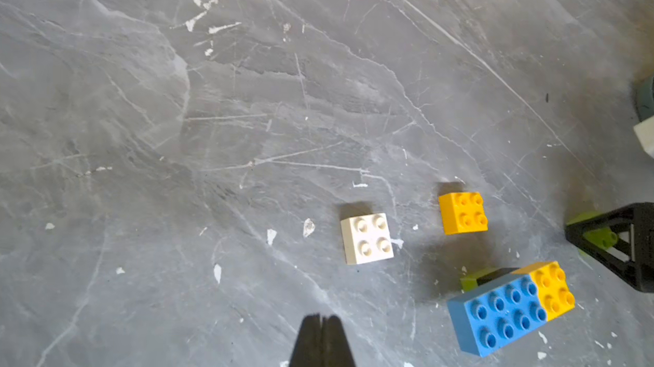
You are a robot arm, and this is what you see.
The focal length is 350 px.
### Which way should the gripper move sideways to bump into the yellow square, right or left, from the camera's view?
right

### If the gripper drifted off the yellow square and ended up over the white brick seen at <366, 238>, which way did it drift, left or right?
left

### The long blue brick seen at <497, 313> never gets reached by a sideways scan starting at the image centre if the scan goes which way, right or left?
left

